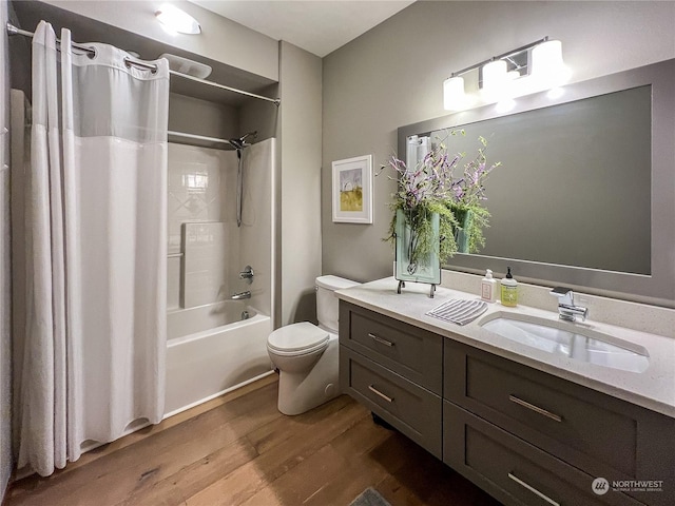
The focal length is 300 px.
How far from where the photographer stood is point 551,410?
2.78ft

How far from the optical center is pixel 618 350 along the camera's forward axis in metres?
1.03

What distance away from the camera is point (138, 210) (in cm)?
167

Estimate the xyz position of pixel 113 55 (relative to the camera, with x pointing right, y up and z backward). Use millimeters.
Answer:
(-1130, 997, -1495)

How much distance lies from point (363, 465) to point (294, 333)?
2.72 feet

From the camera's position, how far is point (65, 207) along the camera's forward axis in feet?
4.55

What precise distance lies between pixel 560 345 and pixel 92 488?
84.3 inches

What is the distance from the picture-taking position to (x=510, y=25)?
1.40 metres

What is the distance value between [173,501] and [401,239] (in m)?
1.58

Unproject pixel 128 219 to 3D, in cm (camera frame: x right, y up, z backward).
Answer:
(-113, 18, -160)

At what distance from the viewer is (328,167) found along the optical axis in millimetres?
2453

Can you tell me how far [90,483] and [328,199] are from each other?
7.11 feet

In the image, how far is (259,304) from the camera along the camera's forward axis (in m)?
2.48

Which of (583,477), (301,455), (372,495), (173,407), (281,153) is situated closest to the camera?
(583,477)

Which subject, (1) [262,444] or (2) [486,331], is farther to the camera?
(1) [262,444]

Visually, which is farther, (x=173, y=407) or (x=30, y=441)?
(x=173, y=407)

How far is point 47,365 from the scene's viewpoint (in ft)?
4.46

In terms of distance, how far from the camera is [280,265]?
235 centimetres

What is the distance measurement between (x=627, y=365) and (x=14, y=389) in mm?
2567

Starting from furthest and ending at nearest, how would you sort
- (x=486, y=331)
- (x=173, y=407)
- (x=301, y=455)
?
(x=173, y=407) → (x=301, y=455) → (x=486, y=331)

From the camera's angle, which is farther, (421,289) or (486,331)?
(421,289)

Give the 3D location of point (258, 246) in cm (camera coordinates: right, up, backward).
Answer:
(-67, 6, -252)

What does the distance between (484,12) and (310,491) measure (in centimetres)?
246
